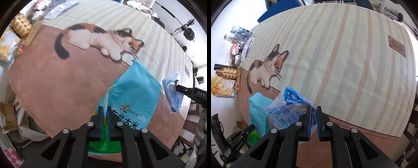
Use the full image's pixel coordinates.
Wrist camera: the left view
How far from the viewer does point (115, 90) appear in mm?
129

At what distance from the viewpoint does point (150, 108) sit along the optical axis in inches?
5.24

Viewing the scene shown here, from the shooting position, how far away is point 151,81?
0.146 metres

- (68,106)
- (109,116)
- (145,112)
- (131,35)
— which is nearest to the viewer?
(109,116)

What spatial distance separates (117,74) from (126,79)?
89mm

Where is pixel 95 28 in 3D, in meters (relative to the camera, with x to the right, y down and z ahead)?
(-0.032, -0.222, 0.233)

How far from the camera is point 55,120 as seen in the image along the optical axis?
0.619ft

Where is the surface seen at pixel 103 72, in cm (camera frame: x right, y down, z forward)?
(-0.1, -4.2, 21.8)

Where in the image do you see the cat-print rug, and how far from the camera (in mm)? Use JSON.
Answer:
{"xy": [54, 82], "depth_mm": 201}

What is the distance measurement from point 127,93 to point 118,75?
0.326ft

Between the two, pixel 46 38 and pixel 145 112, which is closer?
pixel 145 112

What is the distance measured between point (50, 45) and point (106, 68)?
227 millimetres

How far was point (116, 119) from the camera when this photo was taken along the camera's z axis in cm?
8.6

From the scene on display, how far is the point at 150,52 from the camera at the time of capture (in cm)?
24.2

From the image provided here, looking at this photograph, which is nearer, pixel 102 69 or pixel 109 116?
pixel 109 116

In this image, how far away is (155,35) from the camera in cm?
25.6

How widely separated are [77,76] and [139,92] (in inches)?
6.37

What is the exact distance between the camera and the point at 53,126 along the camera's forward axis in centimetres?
18.6
